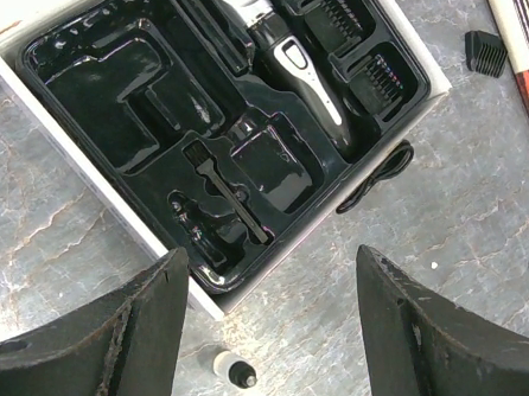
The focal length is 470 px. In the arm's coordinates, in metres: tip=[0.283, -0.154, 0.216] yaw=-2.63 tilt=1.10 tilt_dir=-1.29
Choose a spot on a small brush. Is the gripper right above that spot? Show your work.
Small brush: pixel (197, 153)
Going straight down, the gripper lands at: (162, 270)
Error right in the image ≈ 0.011 m
Error up in the image ≈ 0.075 m
Image right, in the arm's axes = (cos(yaw), sin(yaw)) = (cos(-2.63), sin(-2.63)) = (-0.872, -0.490)
Image up, in the arm's axes = (-sin(yaw), cos(yaw)) = (0.490, -0.872)
Move = error right × image right + error up × image up = 0.011 × (-0.872, -0.490) + 0.075 × (0.490, -0.872) = (0.027, -0.071) m
Goal = tip + move = (0.283, -0.154) + (0.027, -0.071) = (0.310, -0.225) m
Distance to move = √(0.027² + (-0.071)²) = 0.076 m
Lined up (within 0.02 m)? 0.076 ≥ 0.02, so no
